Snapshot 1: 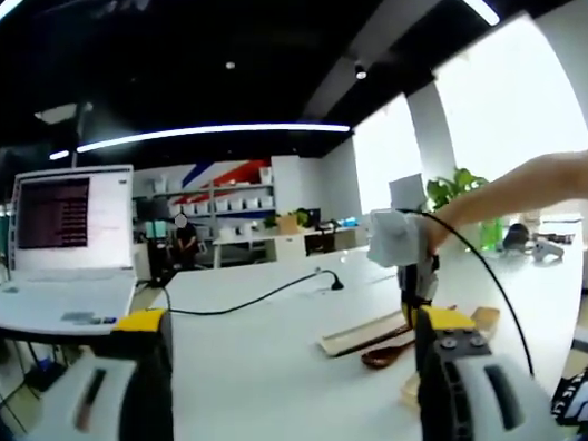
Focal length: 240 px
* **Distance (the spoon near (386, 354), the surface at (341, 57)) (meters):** 2.74
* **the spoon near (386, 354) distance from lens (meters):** 0.27
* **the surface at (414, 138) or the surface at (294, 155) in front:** surface at (414, 138)
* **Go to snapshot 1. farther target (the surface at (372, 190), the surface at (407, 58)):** surface at (372, 190)
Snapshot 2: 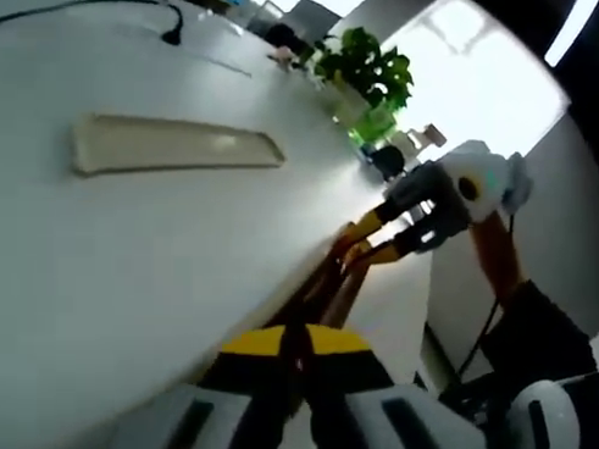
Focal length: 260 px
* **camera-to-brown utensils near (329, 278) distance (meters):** 0.23
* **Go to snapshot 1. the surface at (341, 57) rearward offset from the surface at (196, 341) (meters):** 1.74
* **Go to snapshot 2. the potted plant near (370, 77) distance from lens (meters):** 0.75
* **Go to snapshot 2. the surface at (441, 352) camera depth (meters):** 2.15
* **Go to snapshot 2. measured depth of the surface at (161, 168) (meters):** 0.17
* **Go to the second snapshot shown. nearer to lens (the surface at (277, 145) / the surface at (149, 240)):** surface at (149, 240)
